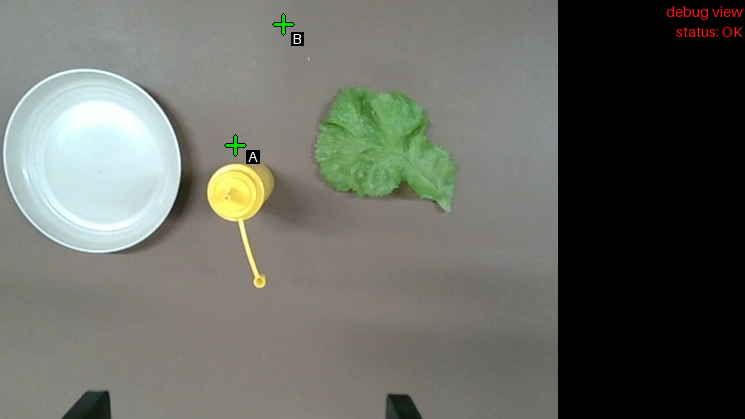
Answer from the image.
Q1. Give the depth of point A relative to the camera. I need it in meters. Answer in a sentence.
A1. It's about 0.53 m away.

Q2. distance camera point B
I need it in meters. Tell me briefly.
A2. Roughly 0.51 m from the viewpoint.

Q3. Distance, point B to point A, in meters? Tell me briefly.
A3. Around 0.14 m.

